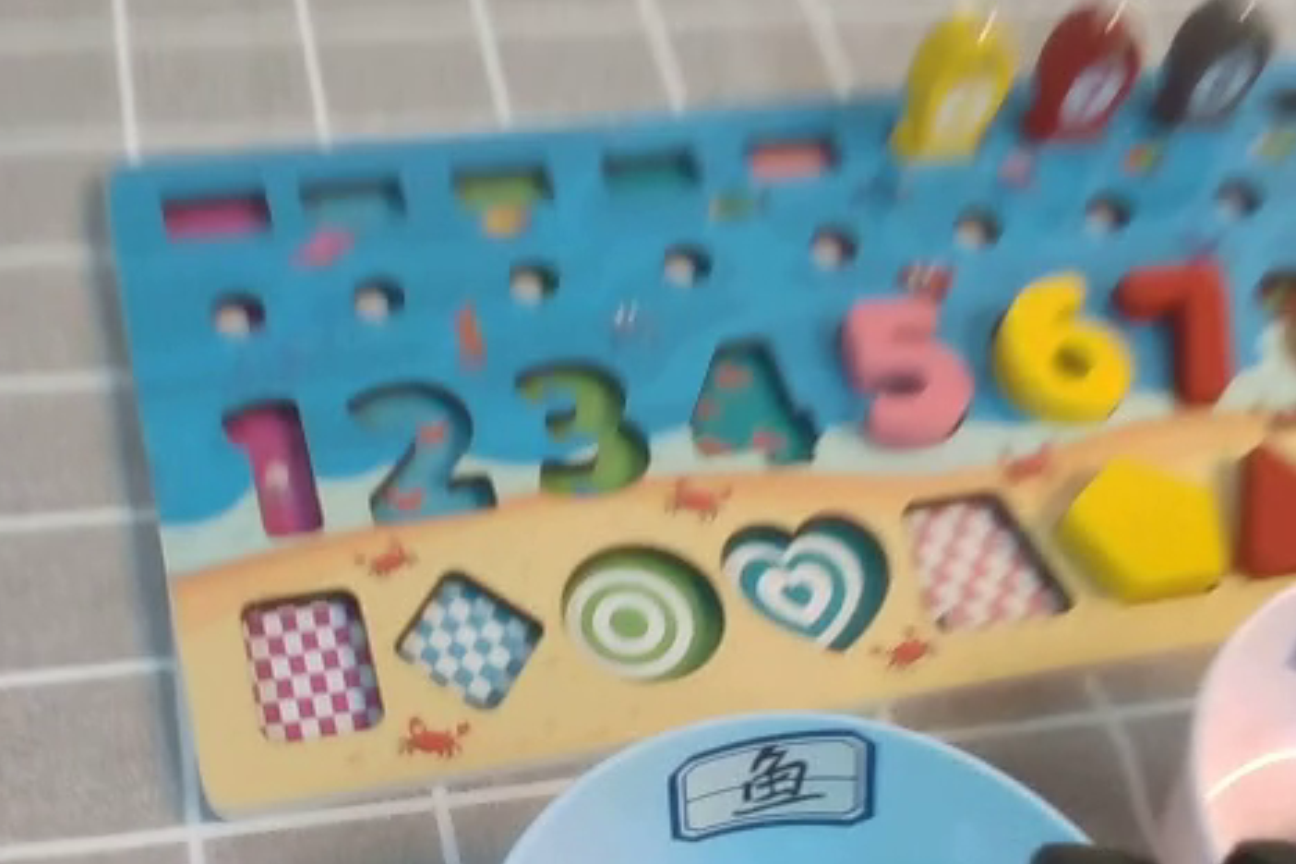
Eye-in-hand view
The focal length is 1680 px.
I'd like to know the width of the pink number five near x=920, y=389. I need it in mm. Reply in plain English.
24 mm
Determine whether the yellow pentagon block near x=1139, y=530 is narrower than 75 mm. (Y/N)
Y
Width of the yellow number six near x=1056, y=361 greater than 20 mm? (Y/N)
Y
